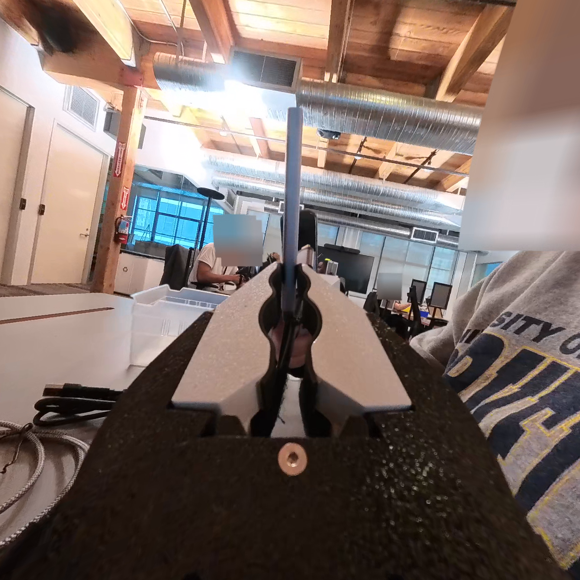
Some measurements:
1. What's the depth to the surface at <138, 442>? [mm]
56 mm
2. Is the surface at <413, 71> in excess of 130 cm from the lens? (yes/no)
Yes
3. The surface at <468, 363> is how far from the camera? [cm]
25.6 cm
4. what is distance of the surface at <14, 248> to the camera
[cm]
328.0 cm
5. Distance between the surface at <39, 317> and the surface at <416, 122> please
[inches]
121.2 in
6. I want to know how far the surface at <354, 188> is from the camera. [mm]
4661 mm
